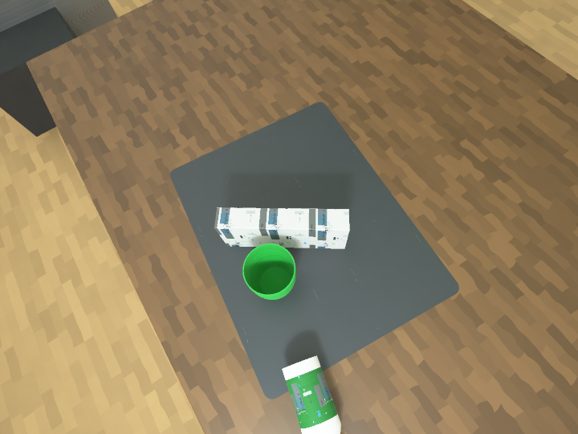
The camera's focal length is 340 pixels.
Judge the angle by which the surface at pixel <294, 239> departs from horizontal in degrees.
90

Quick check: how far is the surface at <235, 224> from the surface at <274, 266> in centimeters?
10.6

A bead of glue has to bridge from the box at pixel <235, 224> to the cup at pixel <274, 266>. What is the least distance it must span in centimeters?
2.1

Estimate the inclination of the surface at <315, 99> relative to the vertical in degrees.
89

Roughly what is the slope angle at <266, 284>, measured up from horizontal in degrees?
1

